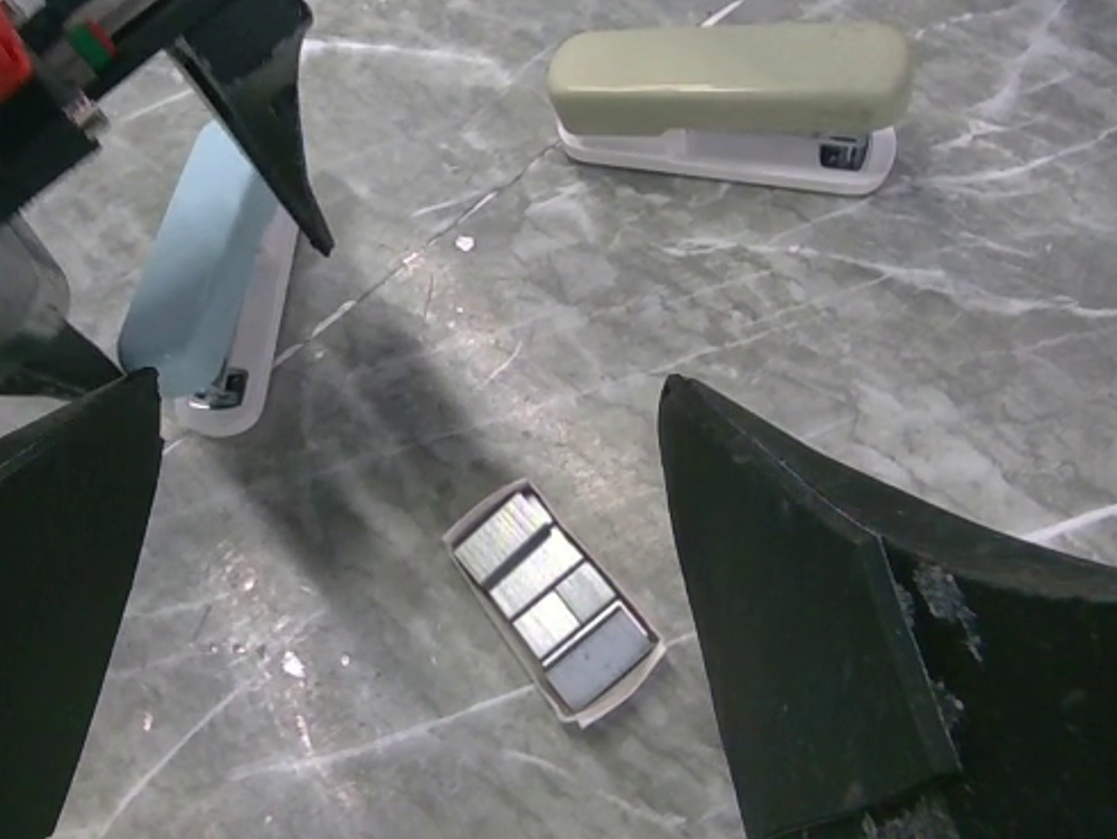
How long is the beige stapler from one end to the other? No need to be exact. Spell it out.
Ten centimetres
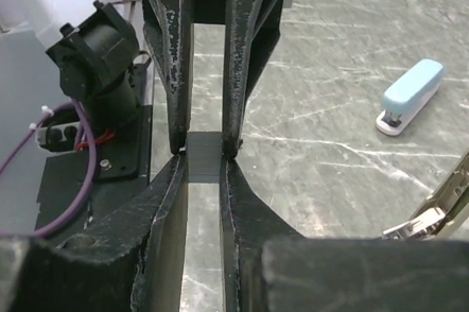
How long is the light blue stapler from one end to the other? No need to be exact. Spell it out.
Eleven centimetres
